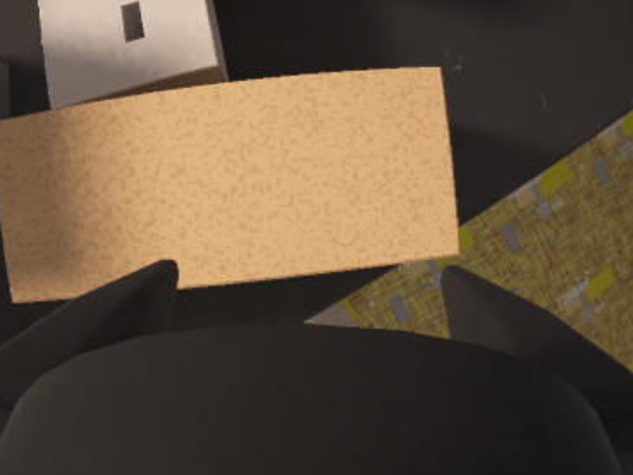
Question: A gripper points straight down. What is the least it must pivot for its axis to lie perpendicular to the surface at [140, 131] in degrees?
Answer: 0

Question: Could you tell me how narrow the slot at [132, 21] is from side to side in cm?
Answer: 0.6

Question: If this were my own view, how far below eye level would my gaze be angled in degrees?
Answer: 82

